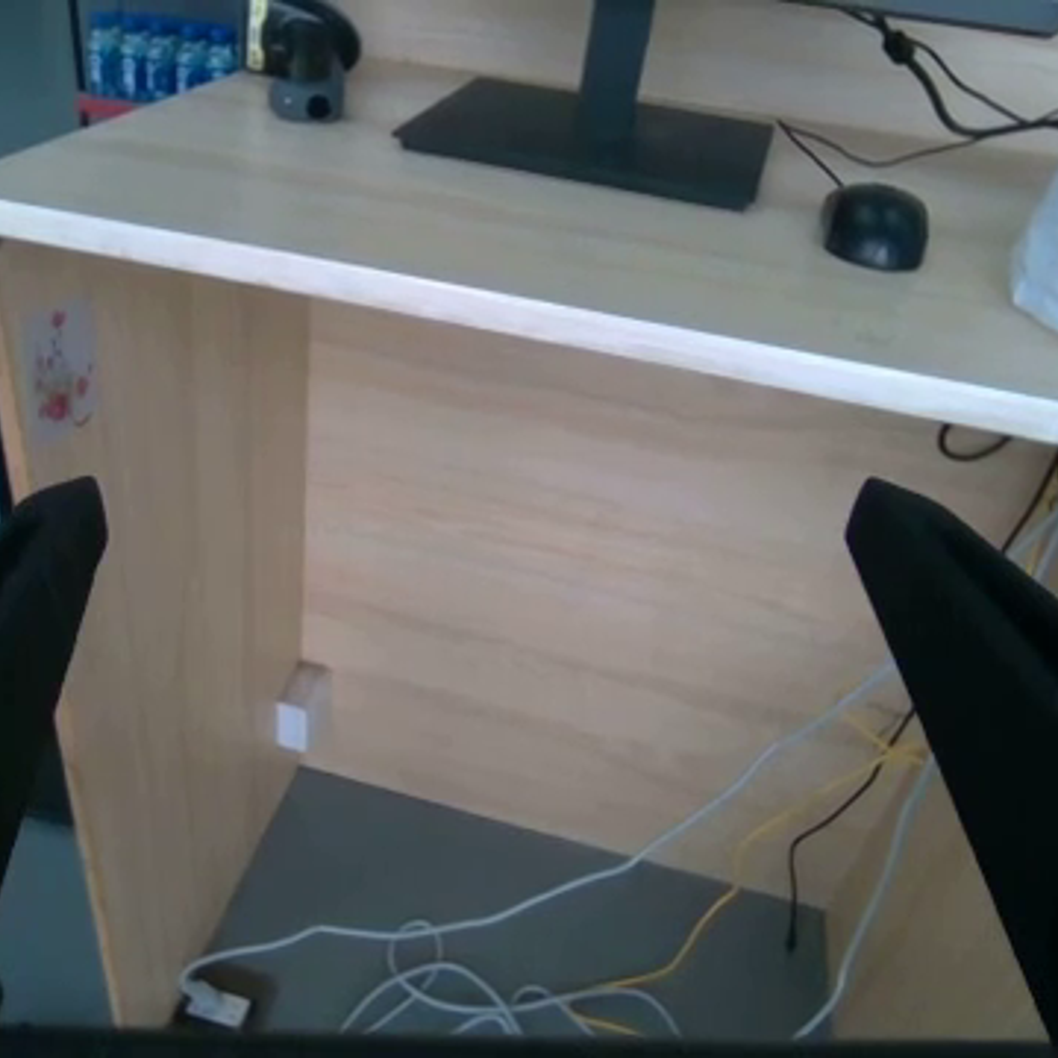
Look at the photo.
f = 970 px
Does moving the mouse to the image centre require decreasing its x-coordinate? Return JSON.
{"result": "yes"}
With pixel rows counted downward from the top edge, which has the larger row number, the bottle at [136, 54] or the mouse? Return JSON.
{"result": "the mouse"}
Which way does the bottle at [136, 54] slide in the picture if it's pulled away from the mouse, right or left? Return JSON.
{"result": "left"}
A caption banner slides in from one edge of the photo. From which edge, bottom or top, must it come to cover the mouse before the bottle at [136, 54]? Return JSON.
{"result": "bottom"}
